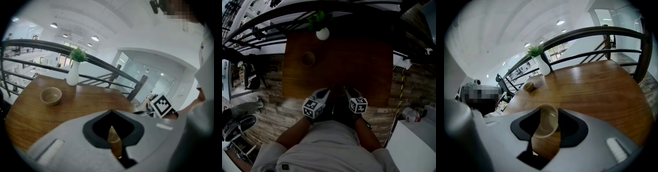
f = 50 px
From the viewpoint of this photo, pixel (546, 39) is 207 in away.
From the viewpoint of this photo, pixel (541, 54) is 21 in away.
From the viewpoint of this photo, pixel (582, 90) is 9 in away.
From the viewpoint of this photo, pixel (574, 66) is 16 in away.
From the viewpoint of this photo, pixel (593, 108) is 6 in away.
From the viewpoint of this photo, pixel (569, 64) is 76 in away.
